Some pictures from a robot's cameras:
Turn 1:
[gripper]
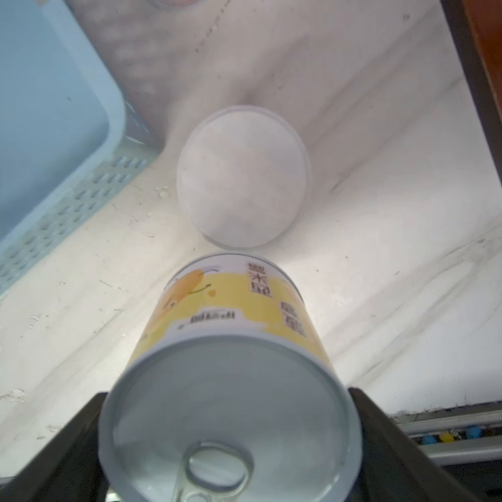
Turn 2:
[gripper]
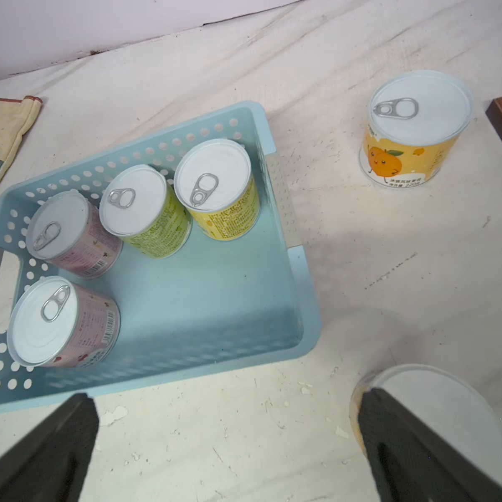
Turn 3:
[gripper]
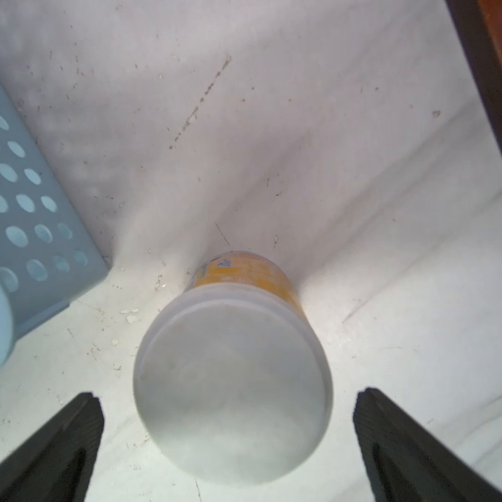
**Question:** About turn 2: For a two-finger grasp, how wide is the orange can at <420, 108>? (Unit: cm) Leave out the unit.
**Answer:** 7.5

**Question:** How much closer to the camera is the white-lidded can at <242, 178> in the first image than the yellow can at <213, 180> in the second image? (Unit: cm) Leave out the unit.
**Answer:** 12.5

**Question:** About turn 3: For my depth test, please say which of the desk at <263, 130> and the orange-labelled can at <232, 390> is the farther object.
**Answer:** desk

